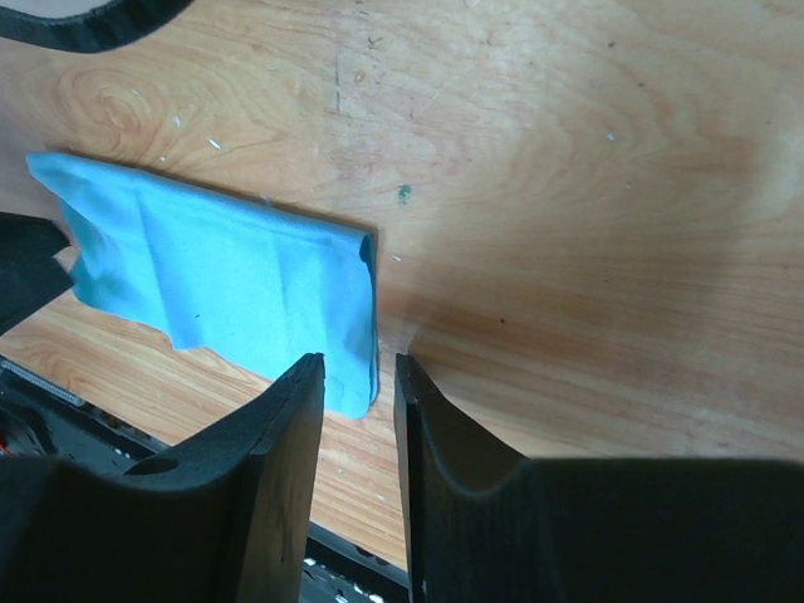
Q: whats the distance gripper tips -> the light-blue cloth near (241, 275)
No need to be exact.
A: 5 cm.
